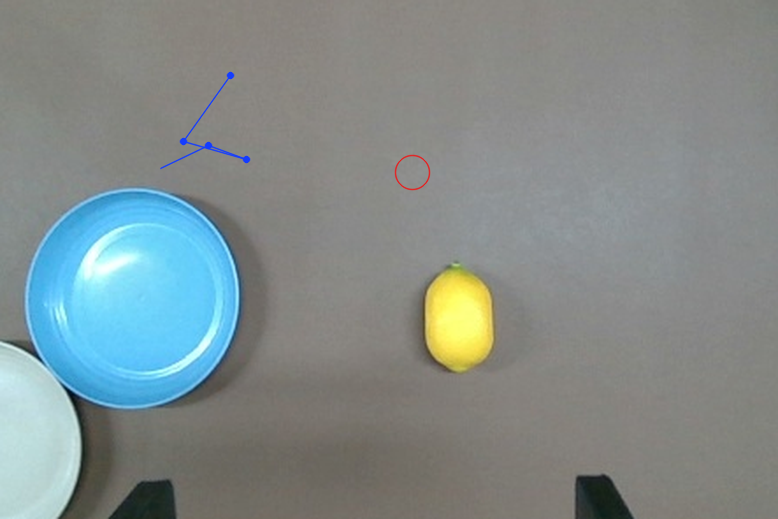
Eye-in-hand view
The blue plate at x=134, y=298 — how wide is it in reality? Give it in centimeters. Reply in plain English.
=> That'd be about 19.5 centimetres.
